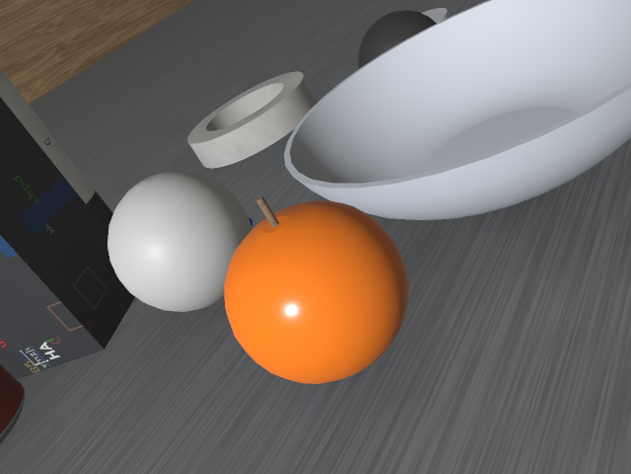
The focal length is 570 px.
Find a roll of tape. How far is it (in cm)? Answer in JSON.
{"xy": [255, 125], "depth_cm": 43.4}
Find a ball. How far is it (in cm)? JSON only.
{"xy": [176, 239], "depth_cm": 23.7}
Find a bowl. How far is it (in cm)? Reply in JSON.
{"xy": [473, 111], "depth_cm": 30.1}
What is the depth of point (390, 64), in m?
0.317
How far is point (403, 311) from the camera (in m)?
0.178
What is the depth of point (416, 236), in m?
0.241
